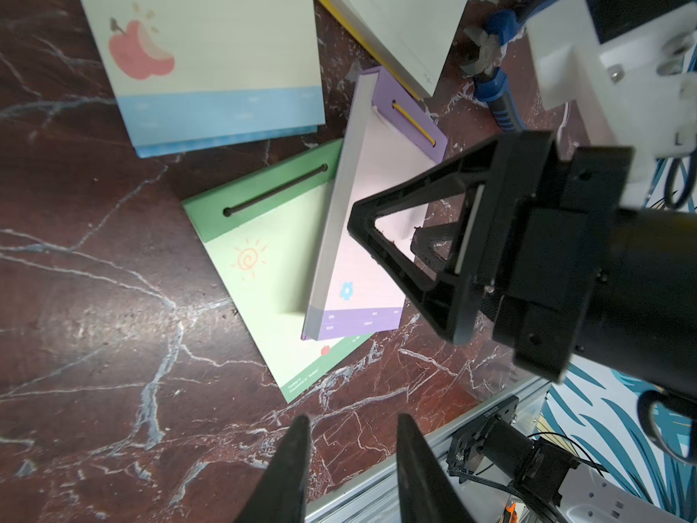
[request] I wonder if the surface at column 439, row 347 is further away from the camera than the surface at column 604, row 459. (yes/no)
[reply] No
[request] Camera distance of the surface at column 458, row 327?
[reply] 3.7 inches
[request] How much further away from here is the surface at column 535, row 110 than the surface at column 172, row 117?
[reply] 7.5 inches
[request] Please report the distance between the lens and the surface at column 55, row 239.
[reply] 4.9 inches
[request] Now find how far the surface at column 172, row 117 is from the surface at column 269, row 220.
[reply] 2.3 inches
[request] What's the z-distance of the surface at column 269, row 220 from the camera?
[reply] 6.2 inches
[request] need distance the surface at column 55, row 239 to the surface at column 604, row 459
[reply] 36.5 inches
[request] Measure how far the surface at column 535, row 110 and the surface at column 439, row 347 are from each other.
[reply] 10.4 inches
